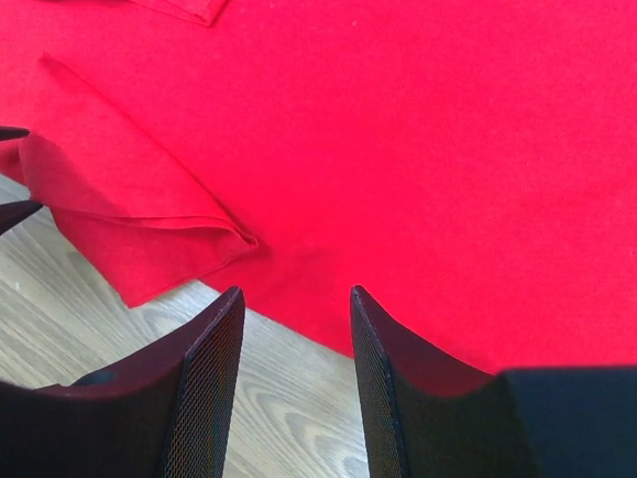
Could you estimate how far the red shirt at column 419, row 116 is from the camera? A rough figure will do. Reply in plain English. Relative to the camera, the red shirt at column 419, row 116 sits at a depth of 24 cm.
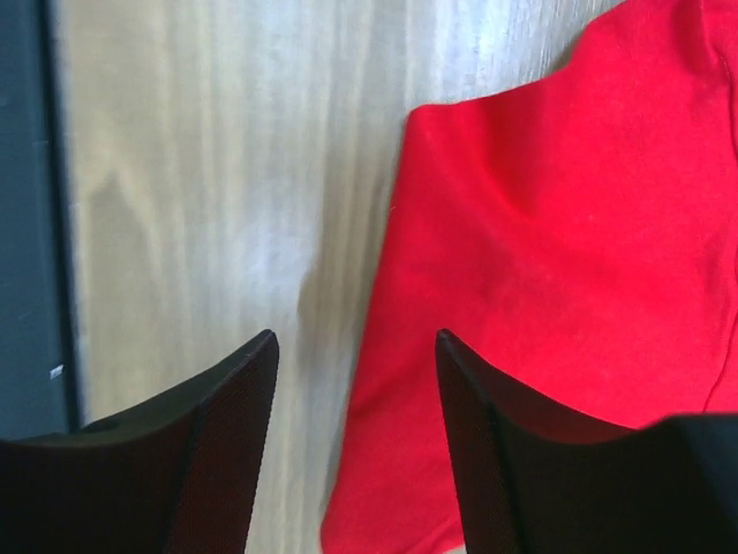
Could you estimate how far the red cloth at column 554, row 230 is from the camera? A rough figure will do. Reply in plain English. Relative to the camera, the red cloth at column 554, row 230 sits at a depth of 16 cm.
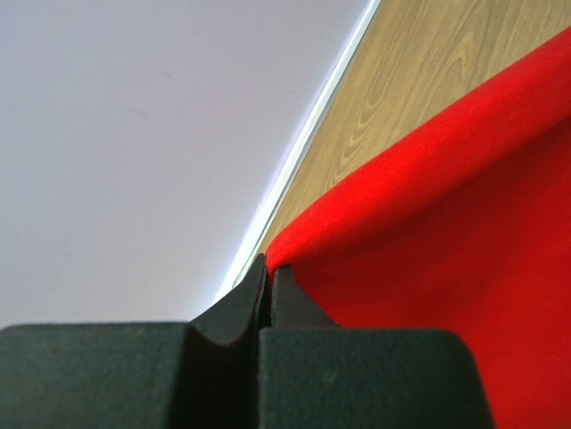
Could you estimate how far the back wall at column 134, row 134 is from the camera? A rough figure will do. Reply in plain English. Relative to the camera, the back wall at column 134, row 134 sits at a depth of 32 cm.
